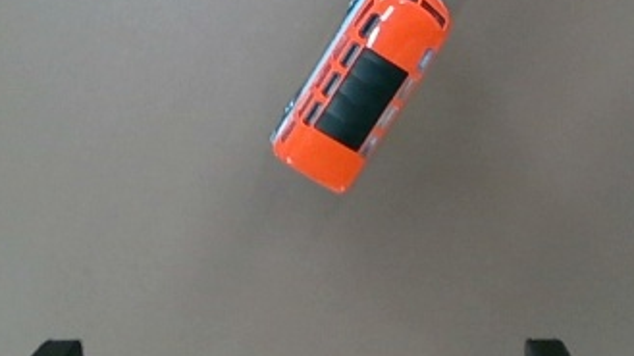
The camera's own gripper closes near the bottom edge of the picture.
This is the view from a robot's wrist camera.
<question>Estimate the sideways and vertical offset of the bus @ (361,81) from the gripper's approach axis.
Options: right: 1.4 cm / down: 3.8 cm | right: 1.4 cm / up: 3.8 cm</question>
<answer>right: 1.4 cm / up: 3.8 cm</answer>
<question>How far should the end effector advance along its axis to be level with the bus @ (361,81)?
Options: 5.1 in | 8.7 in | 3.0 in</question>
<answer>8.7 in</answer>
